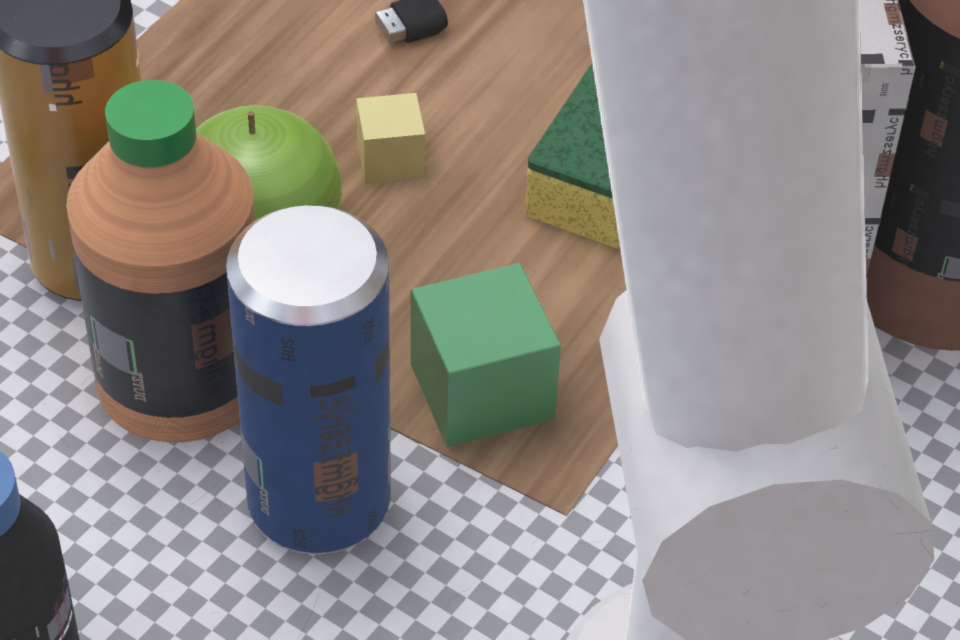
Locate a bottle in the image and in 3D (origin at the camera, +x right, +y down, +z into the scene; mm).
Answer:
(159, 266), at (-111, -18, 753)

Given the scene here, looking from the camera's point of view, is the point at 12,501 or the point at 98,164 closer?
the point at 12,501

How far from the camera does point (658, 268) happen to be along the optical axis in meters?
0.53

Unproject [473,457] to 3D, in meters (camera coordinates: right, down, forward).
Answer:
(-0.002, 0.052, 0.825)

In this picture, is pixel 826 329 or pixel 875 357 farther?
pixel 875 357

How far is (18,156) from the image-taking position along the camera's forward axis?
2.687 feet

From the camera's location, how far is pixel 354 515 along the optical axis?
0.78 m

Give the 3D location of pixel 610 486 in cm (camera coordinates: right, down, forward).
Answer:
(4.9, 6.3, 81.9)

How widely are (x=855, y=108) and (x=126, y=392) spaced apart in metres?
0.38

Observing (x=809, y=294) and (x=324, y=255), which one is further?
(x=324, y=255)

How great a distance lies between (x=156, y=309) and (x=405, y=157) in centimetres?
17.8

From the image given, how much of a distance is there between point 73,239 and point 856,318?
1.062ft

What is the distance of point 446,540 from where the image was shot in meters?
0.80

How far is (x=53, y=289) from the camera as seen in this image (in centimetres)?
86.8

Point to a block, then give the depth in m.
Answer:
(484, 354), 0.801 m

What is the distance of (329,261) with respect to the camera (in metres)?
0.71

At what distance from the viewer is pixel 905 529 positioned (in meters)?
0.58

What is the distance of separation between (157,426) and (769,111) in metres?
0.40

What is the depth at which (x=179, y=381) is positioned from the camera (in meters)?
0.80
